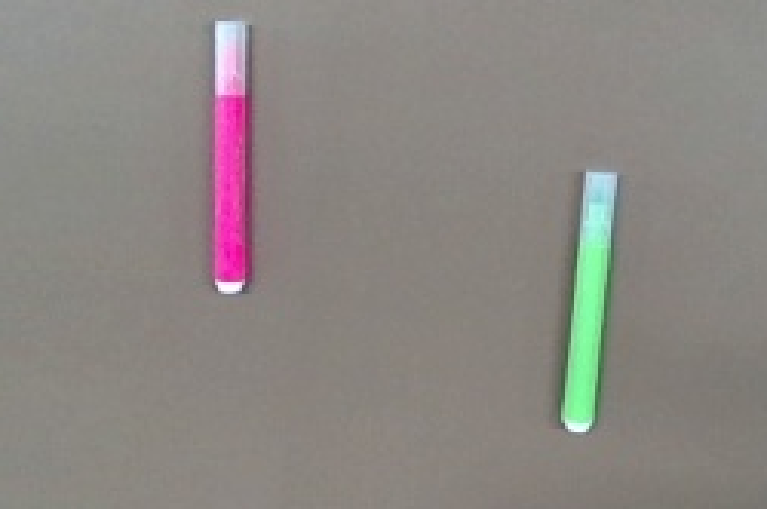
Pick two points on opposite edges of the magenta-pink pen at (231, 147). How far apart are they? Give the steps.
Real span ≈ 13.3 cm
Edge pixels: (231, 22), (231, 292)
Apparent span = 292 − 22 = 270 px
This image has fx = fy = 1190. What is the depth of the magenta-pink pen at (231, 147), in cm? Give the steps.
Distance = focal length × real span ÷ apparent span = 1190 × 13.3 ÷ 270 = 58.6 cm
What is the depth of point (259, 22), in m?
0.578
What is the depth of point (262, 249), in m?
0.598
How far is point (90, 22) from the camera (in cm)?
57.9
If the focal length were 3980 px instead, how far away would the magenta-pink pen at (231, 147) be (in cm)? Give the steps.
Distance = focal length × real span ÷ apparent span = 3980 × 13.3 ÷ 270 = 196.1 cm
